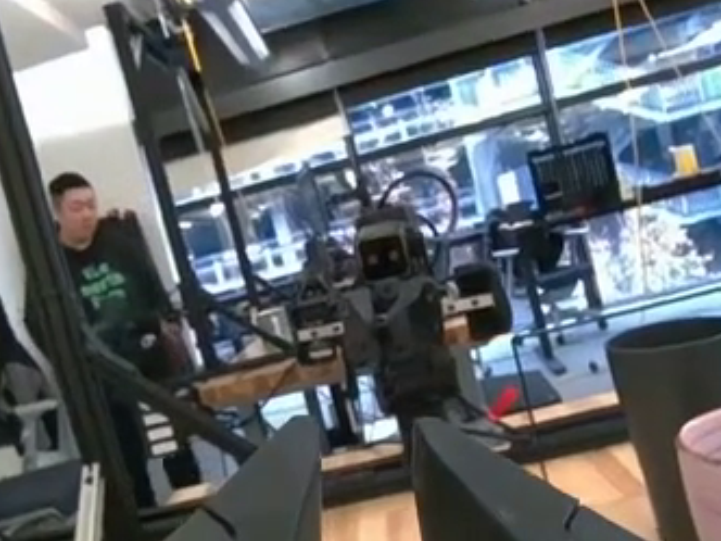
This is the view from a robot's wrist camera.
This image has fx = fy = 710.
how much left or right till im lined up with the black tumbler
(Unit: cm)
right 19.2 cm
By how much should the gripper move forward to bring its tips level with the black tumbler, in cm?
~26.9 cm
